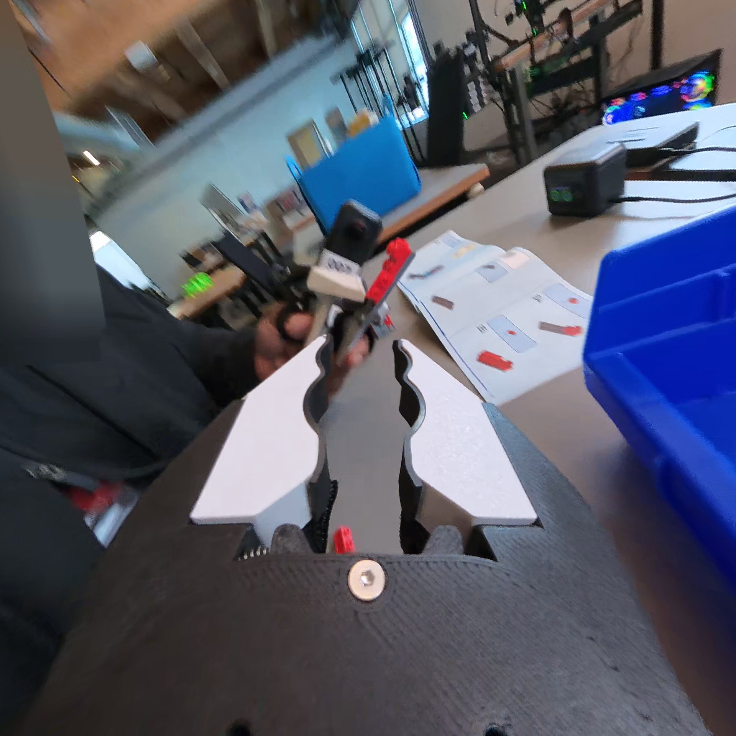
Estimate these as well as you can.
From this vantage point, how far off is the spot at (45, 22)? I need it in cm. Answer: around 303.0 cm
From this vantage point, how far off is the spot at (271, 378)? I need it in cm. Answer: around 10.3 cm
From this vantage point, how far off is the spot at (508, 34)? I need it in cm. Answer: around 276.0 cm
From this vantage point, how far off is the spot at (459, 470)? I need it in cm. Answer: around 7.4 cm
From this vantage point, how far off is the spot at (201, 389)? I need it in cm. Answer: around 35.5 cm
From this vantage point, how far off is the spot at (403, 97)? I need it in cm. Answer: around 280.2 cm
